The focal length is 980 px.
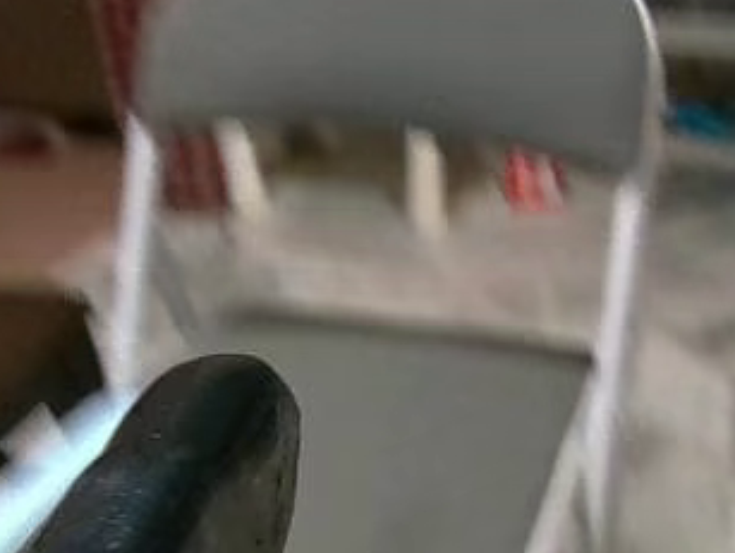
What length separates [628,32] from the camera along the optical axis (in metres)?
0.700

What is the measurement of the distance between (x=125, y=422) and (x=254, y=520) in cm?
1.4

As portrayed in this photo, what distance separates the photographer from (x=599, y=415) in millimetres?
723

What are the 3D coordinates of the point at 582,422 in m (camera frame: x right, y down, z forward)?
(0.171, 0.116, 0.750)

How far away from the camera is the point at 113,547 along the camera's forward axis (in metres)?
0.067

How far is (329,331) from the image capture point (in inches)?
35.51

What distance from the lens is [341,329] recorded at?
90.6 cm

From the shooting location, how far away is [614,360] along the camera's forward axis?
715mm

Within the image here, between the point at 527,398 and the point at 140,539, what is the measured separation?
739mm

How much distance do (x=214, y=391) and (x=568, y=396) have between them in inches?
28.59

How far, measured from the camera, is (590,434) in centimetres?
72.9

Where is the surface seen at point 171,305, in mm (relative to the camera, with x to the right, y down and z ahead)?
(-179, 30, 959)

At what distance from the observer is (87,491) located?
0.075 meters

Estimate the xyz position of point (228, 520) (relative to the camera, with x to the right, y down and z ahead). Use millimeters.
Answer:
(-11, 19, 78)

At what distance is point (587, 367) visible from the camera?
819 millimetres
